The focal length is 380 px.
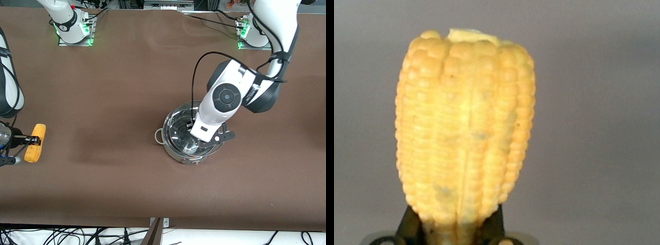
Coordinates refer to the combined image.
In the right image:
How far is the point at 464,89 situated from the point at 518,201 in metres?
0.26

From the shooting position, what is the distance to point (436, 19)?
30.8 cm

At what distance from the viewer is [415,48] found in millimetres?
126

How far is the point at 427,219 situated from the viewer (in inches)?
5.38

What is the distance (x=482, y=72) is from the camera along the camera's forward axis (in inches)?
4.68

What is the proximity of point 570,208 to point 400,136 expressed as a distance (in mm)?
264

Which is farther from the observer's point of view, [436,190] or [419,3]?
[419,3]

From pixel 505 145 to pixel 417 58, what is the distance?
4.2cm

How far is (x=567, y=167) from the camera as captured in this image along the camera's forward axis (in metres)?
0.35

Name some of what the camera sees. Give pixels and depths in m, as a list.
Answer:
- cob (466,129): 0.122 m

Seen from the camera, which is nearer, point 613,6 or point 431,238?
point 431,238

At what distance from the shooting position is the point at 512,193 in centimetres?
36.1

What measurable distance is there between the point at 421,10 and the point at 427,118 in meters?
0.21

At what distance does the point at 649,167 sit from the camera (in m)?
0.35

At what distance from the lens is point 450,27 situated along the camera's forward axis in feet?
1.01

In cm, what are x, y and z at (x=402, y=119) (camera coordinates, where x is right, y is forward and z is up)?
(-3.3, 12.9, 0.1)

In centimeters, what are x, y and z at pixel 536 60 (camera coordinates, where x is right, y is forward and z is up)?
(3.4, 31.7, 5.3)

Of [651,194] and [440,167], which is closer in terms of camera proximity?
[440,167]
